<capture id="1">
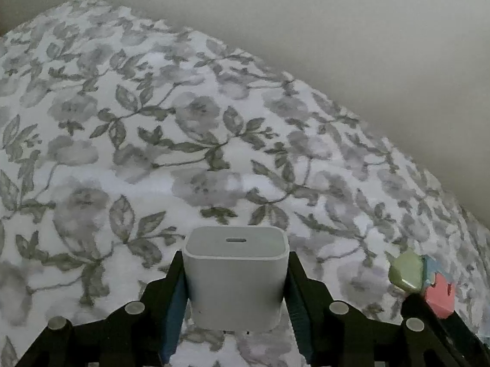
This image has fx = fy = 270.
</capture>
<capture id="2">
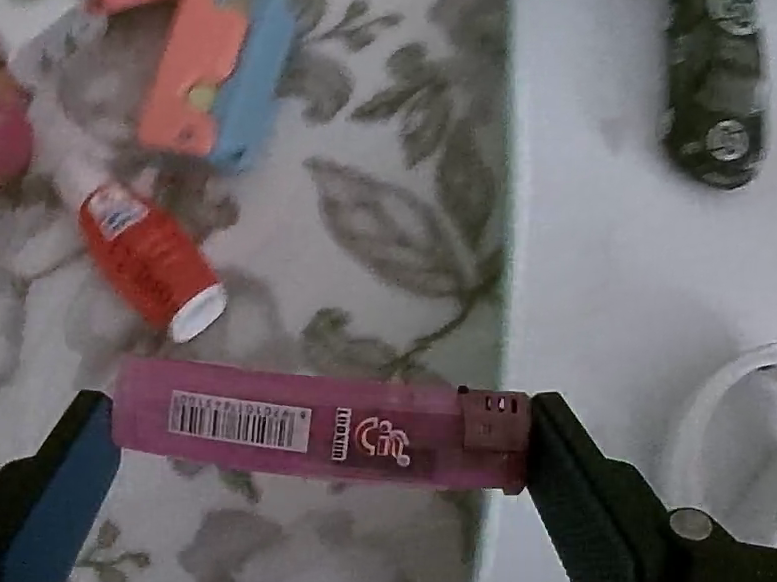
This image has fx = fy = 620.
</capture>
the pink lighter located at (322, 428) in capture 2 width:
18 mm.
